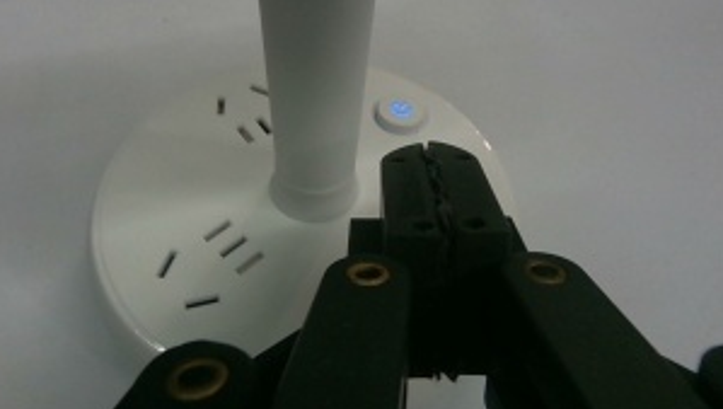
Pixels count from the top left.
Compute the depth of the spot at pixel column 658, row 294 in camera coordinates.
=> Roughly 16.9 centimeters
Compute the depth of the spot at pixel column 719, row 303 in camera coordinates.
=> Roughly 16.9 centimeters
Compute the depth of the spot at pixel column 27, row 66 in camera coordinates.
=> Roughly 20.8 centimeters
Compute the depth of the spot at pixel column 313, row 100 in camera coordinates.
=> Roughly 11.0 centimeters
